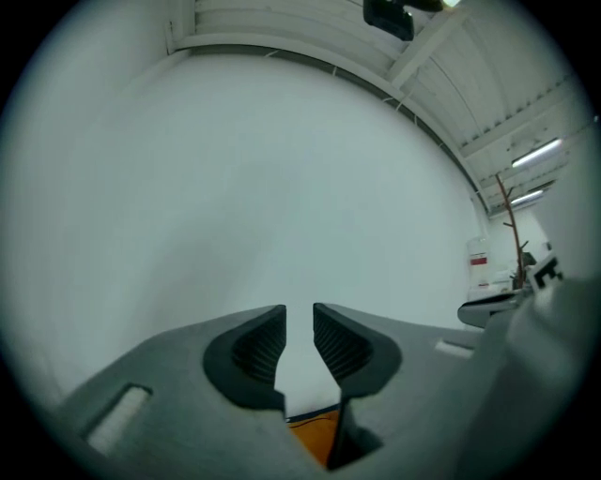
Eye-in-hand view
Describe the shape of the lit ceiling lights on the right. They are long, thin and straight, like tubes.
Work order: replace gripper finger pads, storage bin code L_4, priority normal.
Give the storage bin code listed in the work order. The storage bin code is L_4.
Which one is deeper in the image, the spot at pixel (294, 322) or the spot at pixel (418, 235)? the spot at pixel (418, 235)
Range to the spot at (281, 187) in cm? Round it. roughly 42 centimeters
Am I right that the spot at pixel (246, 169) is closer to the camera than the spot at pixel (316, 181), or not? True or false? true
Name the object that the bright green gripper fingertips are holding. The fingertips are black, and hold nothing.
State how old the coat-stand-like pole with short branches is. The photo can't show how old the pole is.
